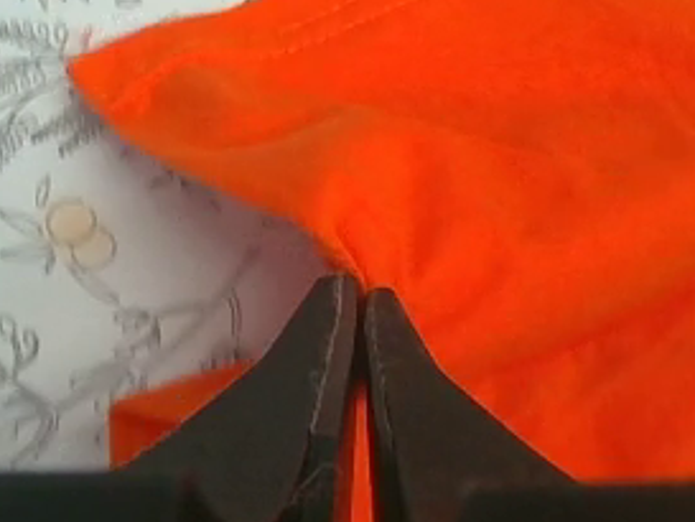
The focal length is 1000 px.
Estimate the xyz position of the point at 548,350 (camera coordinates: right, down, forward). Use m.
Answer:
(0.044, 0.019, 0.220)

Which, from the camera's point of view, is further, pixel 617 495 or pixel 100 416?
pixel 100 416

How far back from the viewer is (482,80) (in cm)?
23.1

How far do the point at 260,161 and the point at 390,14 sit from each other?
5.9 centimetres

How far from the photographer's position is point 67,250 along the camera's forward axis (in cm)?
22.2

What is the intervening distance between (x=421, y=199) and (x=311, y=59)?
4.9 centimetres

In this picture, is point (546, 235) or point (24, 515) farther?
point (546, 235)

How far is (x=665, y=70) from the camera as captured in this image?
23.3cm

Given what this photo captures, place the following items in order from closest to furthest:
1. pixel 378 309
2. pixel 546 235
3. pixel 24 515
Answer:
1. pixel 24 515
2. pixel 378 309
3. pixel 546 235

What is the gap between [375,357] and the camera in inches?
4.35

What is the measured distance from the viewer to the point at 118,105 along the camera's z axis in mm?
223

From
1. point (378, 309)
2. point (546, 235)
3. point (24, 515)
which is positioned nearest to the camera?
point (24, 515)

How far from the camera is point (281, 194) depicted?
0.628 feet

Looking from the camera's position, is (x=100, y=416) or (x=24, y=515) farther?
(x=100, y=416)

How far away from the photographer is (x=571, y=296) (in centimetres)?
21.4

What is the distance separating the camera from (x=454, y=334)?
0.205 metres

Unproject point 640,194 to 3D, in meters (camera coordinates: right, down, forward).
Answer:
(0.064, -0.015, 0.218)

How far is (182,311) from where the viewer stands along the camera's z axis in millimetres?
222

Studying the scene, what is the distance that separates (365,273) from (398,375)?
8.5 centimetres

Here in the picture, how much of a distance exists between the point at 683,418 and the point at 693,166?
57mm

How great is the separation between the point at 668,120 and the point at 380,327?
0.438 feet

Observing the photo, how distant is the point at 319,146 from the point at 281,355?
9.4cm

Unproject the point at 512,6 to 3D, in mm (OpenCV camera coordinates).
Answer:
(40, -62, 238)
